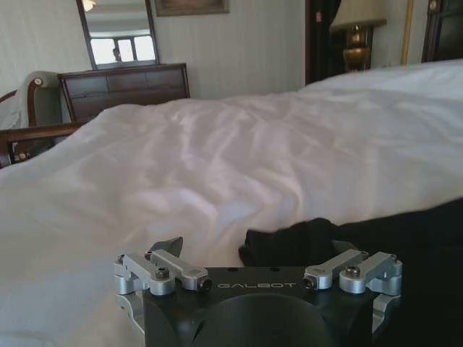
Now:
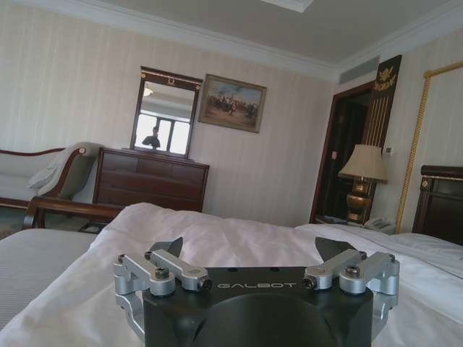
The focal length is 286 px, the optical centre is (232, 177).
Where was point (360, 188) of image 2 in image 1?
[356, 38]
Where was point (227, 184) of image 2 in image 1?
[211, 82]
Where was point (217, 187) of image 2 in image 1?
[201, 88]
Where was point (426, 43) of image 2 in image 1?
out of view
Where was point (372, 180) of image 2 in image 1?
[368, 25]
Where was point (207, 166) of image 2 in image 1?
[184, 65]
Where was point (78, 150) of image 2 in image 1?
[34, 82]
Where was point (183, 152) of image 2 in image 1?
[152, 58]
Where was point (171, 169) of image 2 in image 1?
[145, 78]
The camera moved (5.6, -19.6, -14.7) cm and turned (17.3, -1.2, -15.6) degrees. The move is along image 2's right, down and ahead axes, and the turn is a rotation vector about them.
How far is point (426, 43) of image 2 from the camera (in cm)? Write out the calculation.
In image 1: out of view, so can't triangulate
Estimated depth: about 248.1 cm
